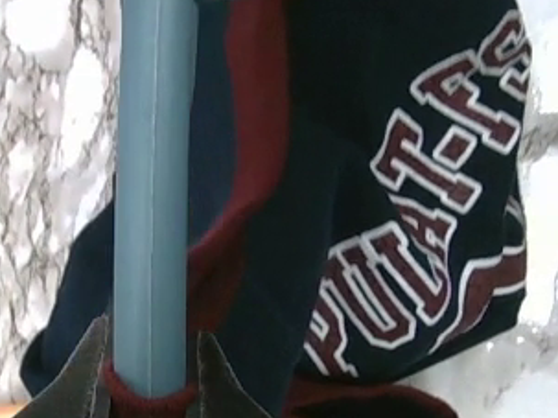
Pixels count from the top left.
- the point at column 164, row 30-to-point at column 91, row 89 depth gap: 32.4 cm
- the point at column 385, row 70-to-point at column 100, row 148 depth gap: 12.6 cm
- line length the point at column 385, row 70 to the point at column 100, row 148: 19.4 cm
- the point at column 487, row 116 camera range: 31.7 cm
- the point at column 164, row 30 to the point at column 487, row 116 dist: 23.8 cm
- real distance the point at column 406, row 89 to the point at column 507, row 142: 5.5 cm
